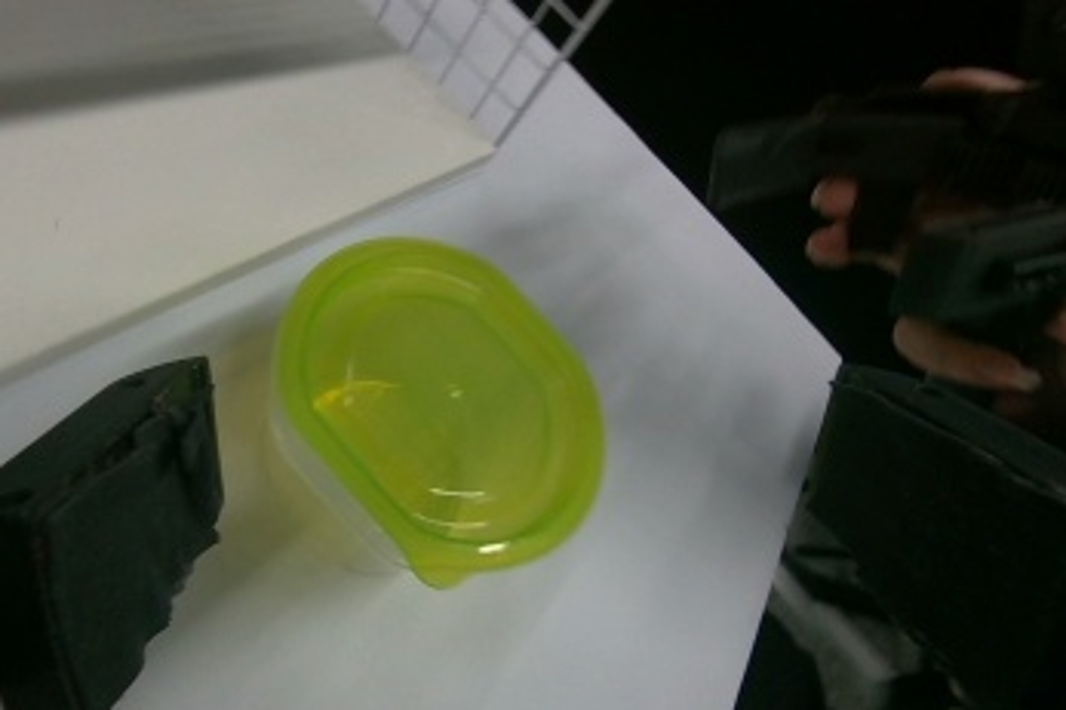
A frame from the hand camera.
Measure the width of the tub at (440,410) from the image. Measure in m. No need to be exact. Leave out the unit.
0.10
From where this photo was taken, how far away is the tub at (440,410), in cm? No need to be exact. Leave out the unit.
19
